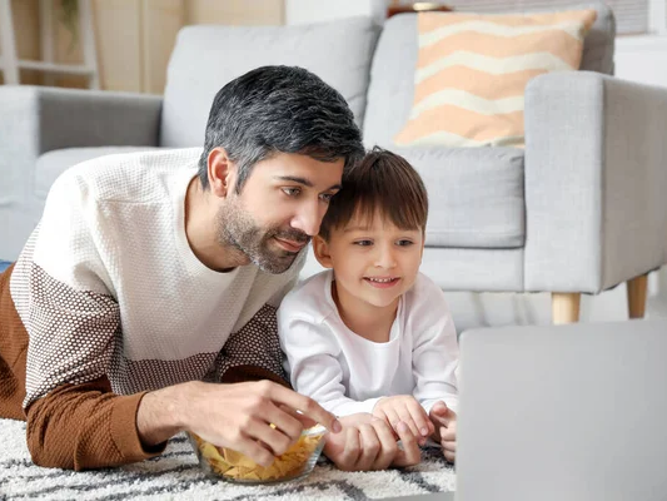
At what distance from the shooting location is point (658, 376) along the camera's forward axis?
65 cm

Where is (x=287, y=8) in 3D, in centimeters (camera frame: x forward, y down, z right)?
(475, -124, -24)

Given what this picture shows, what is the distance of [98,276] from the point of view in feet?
4.02

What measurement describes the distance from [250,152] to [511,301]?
6.85ft

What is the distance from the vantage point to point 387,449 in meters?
1.15

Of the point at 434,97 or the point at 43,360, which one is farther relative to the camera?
the point at 434,97

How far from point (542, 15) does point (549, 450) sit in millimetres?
2200

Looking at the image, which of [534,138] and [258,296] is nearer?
[258,296]

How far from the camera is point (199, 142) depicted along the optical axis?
2992mm

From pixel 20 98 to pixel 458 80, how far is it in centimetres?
128

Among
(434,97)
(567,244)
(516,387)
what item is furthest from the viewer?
(434,97)

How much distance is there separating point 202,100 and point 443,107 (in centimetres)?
90

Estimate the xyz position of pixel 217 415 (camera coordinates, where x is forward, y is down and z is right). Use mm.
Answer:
(974, 173, -122)

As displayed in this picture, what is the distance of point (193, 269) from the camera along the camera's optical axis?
1.27m

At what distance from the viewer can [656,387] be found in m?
0.65

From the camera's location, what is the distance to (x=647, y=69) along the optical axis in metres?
4.22

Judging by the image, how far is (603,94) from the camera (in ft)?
6.62

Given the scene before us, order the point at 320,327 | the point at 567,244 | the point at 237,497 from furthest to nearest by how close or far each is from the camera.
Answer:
the point at 567,244 > the point at 320,327 > the point at 237,497

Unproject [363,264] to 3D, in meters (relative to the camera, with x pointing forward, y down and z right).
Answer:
(1.31, 0.02, 0.04)

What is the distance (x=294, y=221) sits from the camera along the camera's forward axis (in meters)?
1.15

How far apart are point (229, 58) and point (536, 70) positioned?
1.07 m

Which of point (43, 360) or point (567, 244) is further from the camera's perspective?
point (567, 244)

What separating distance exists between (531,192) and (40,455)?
1.31 metres
